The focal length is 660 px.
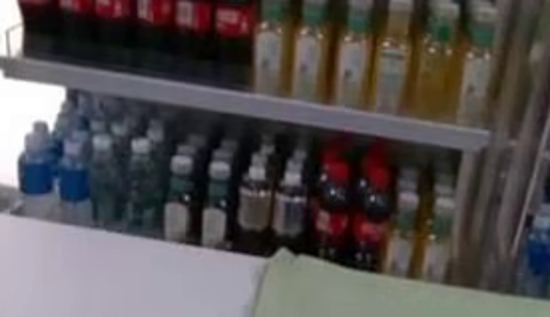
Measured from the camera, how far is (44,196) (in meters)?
1.312

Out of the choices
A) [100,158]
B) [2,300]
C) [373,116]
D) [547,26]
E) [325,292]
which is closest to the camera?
[2,300]

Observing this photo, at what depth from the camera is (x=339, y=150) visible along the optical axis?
1.296 meters

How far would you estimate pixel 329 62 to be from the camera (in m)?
1.175

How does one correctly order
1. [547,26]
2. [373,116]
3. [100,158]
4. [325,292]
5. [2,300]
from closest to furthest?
[2,300] → [325,292] → [547,26] → [373,116] → [100,158]

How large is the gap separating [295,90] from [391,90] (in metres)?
0.167

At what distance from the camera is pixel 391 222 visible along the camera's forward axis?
1235 millimetres

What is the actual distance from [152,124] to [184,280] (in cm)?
94.7

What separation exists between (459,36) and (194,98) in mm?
471

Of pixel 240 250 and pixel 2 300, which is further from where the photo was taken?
pixel 240 250

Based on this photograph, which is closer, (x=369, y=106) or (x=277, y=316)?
(x=277, y=316)

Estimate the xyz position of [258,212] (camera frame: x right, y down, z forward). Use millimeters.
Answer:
(-31, 104, 1246)

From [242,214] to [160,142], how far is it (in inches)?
8.58

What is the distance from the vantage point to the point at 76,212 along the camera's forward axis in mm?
1303

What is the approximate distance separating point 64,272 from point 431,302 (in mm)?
259

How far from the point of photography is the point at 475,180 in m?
1.246

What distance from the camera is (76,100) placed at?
5.043ft

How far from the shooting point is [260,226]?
1257mm

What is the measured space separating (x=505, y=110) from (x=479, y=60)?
0.312 feet

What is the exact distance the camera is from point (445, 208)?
46.99 inches

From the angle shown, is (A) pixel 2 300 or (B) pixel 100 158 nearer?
(A) pixel 2 300

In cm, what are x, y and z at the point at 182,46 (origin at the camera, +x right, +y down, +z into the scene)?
(-16.1, -19.2, 119.4)

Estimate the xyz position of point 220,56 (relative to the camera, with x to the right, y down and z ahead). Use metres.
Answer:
(-0.095, -0.175, 1.196)
